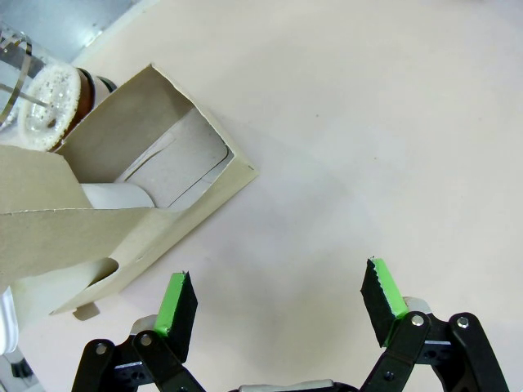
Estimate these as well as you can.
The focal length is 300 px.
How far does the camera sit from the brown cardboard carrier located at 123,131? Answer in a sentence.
The brown cardboard carrier located at 123,131 appears at a camera distance of 8.1 inches.

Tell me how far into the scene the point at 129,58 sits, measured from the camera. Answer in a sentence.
The camera sees the point at 129,58 at a depth of 10.4 inches.

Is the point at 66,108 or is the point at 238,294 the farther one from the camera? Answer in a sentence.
Of the point at 66,108 and the point at 238,294, the camera is farther from the point at 238,294.

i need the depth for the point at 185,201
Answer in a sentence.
The camera is separated from the point at 185,201 by 9.7 inches.

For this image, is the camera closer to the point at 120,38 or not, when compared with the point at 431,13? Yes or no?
No.

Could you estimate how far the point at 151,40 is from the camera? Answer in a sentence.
In camera coordinates, the point at 151,40 has a depth of 10.3 inches.

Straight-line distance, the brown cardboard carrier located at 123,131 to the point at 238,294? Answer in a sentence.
The distance of the brown cardboard carrier located at 123,131 from the point at 238,294 is about 6.3 inches.

